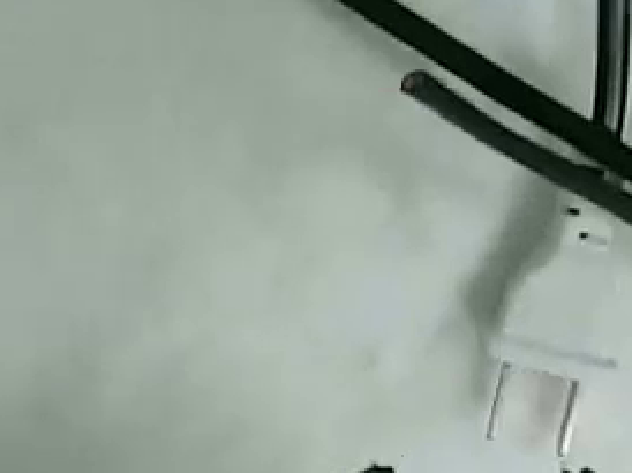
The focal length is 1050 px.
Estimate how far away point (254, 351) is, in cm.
19.2
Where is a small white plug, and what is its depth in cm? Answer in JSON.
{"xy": [554, 335], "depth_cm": 17.8}
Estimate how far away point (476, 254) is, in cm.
18.6
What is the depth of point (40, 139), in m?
0.186
